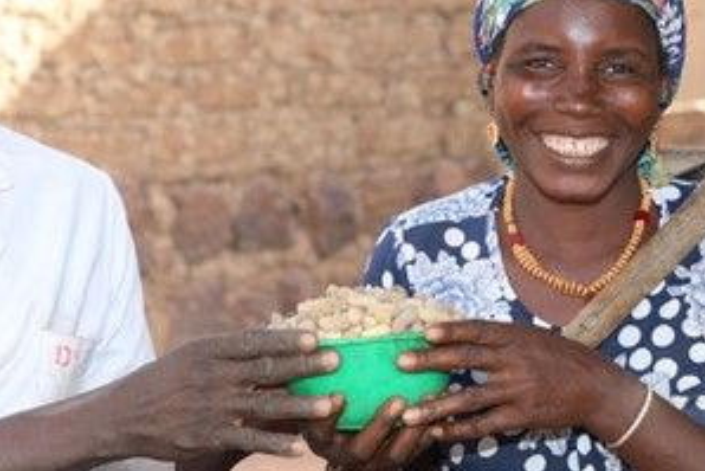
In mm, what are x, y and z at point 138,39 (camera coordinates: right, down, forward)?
(-922, -846, 7823)

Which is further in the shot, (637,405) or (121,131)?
(121,131)

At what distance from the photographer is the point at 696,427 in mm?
2348

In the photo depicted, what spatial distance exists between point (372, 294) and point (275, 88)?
19.6 ft

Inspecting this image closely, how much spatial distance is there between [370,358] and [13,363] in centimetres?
61

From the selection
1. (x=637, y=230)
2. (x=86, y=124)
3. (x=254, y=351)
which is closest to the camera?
(x=254, y=351)

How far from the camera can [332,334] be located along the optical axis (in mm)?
2274

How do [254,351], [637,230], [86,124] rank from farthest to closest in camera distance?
[86,124]
[637,230]
[254,351]

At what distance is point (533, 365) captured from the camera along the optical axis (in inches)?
88.4

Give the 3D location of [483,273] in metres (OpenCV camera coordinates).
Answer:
(0.19, 0.05, 2.66)

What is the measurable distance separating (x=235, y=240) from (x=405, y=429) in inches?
236

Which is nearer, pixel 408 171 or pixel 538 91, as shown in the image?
pixel 538 91

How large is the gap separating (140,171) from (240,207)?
571 millimetres

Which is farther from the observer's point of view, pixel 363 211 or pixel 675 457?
pixel 363 211

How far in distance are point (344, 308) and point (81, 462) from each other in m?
0.39

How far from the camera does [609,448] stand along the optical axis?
238 centimetres

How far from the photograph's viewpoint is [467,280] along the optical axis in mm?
2661

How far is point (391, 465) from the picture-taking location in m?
2.42

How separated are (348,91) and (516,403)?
6.43 m

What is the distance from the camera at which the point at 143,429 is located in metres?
2.26

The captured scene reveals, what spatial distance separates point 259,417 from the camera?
7.42ft

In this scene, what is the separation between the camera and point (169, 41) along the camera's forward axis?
793 cm

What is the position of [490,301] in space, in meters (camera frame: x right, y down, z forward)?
(0.20, 0.10, 2.63)
